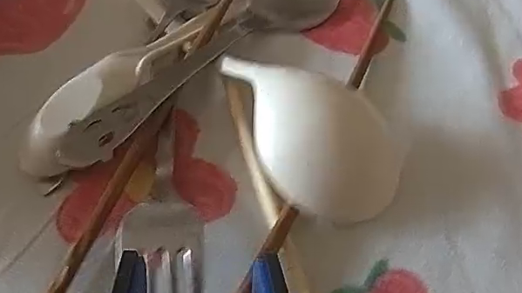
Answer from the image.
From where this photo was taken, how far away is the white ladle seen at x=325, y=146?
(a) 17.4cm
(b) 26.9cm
a

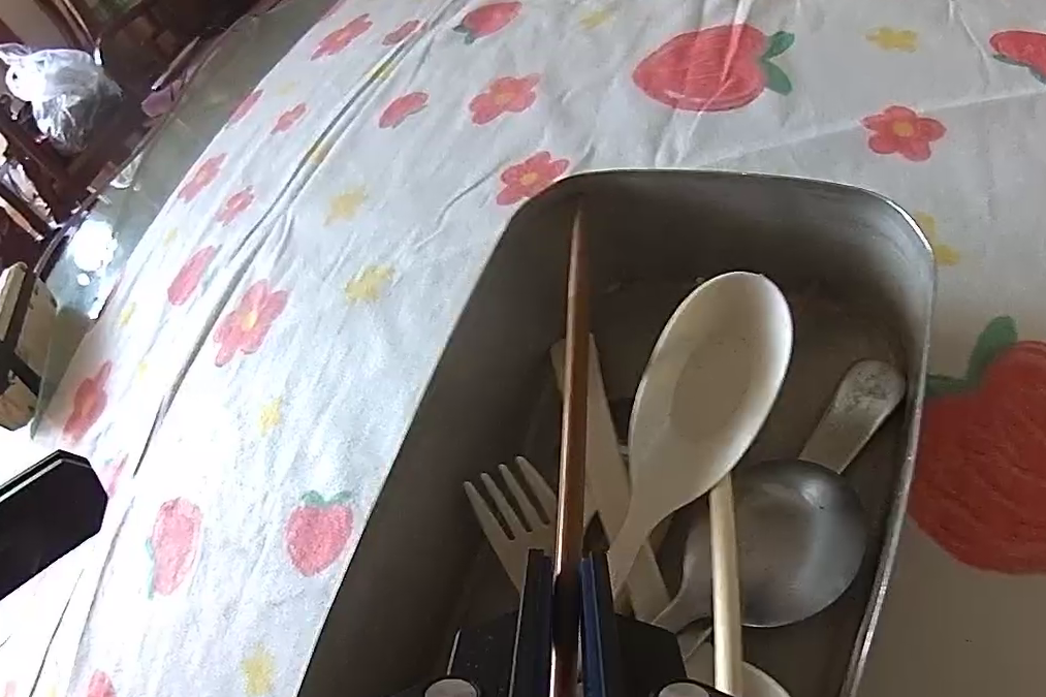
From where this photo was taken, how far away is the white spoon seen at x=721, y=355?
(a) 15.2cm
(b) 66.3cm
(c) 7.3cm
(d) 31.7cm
a

